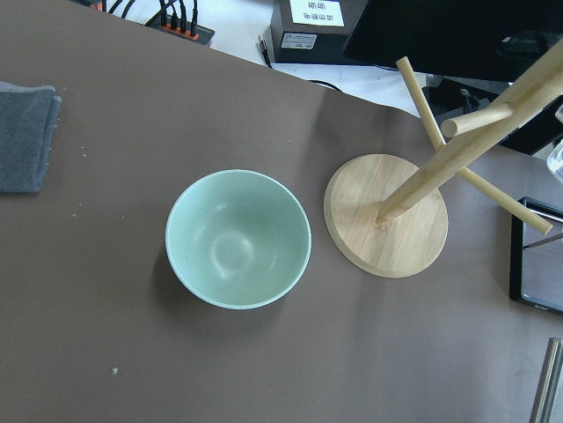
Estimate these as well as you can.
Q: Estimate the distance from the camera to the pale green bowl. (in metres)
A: 0.422 meters.
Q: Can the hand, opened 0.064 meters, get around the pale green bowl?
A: No
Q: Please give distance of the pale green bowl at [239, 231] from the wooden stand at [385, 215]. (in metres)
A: Straight line: 0.162 meters.
